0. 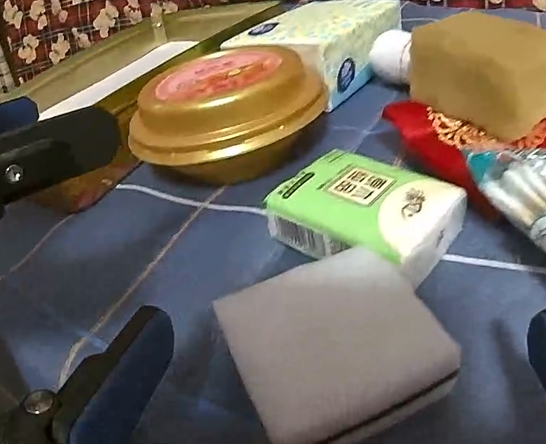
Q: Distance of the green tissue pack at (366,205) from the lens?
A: 0.157 m
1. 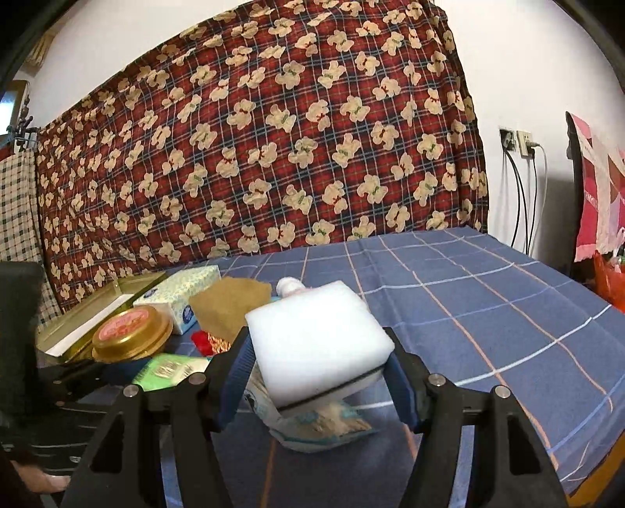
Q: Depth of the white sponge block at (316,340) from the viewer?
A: 0.099 m
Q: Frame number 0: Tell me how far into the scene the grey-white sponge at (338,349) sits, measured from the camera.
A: 0.112 m
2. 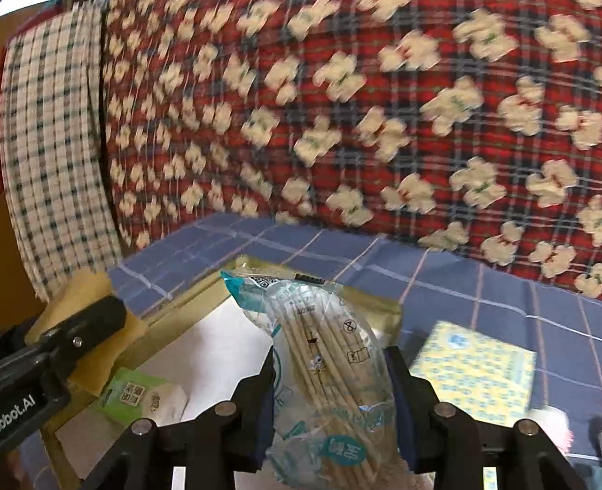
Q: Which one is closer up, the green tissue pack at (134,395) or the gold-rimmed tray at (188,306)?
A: the green tissue pack
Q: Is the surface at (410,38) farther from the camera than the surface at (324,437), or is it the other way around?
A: the surface at (410,38)
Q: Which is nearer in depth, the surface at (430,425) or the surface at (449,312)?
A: the surface at (430,425)
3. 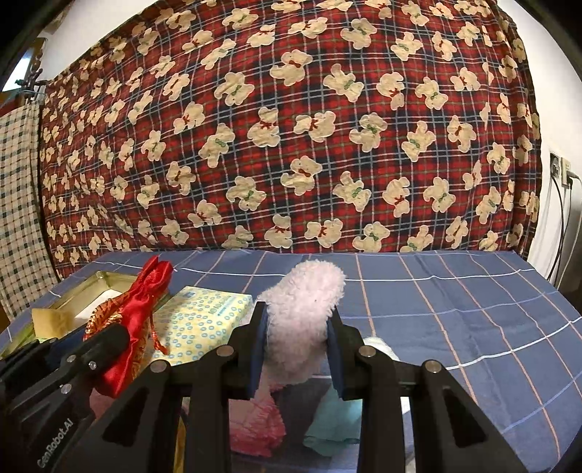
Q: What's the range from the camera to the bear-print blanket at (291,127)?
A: 0.346 m
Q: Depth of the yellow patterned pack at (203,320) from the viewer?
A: 0.181 m
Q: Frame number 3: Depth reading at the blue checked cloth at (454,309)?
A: 0.238 m
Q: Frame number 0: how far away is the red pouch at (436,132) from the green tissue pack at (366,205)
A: 0.063 m
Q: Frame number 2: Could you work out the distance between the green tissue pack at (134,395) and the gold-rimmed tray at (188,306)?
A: 0.114 m
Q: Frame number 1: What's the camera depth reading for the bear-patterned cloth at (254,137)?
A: 0.494 m
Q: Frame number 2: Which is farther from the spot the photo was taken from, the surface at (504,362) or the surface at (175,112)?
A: the surface at (175,112)
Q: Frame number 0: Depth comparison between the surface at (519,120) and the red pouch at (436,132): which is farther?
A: the red pouch at (436,132)
